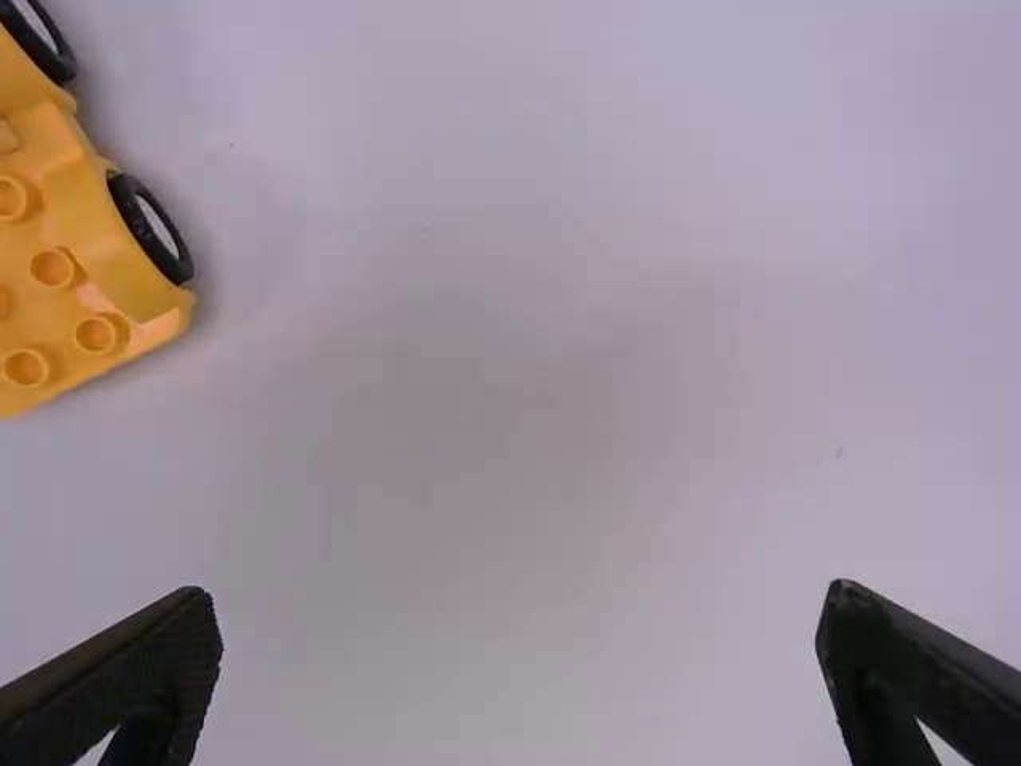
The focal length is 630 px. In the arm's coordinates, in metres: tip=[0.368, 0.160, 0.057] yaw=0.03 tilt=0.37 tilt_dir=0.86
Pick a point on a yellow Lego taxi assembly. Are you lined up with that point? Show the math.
Yellow Lego taxi assembly: at (98, 267)
Spot straight below the gripper: (436, 456)
Gap right in the image ≈ -0.071 m
Gap up in the image ≈ 0.055 m
Image right, in the arm's axes = (cos(yaw), sin(yaw)) = (cos(0.03), sin(0.03)) = (1.000, 0.030)
Image up, in the arm's axes = (-sin(yaw), cos(yaw)) = (-0.030, 1.000)
Move = gap right × image right + gap up × image up = -0.071 × (1.000, 0.030) + 0.055 × (-0.030, 1.000) = (-0.073, 0.053) m
Target = tip + move = (0.368, 0.160) + (-0.073, 0.053) = (0.295, 0.213) m
Distance to move = √((-0.073)² + 0.053²) = 0.090 m
Lined up (within 0.02 m)? 0.090 ≥ 0.02, so no
